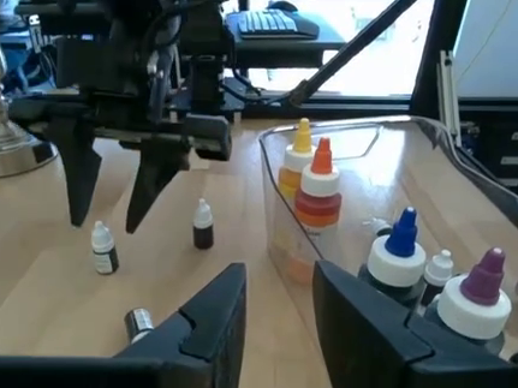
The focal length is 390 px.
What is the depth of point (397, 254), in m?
0.216
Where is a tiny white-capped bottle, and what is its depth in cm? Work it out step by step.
Pixel: (102, 242)
Endpoints: (99, 221), (108, 273)
Span in the image = √((108 - 99)² + (273 - 221)²) = 53 px
Physical span ≈ 4.7 cm
Distance = focal length · physical span / span in the image = 390 · 4.7 / 53 = 34.6 cm
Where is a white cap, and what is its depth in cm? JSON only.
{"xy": [474, 320], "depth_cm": 18.9}
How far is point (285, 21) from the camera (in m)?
1.040
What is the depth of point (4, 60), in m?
0.481
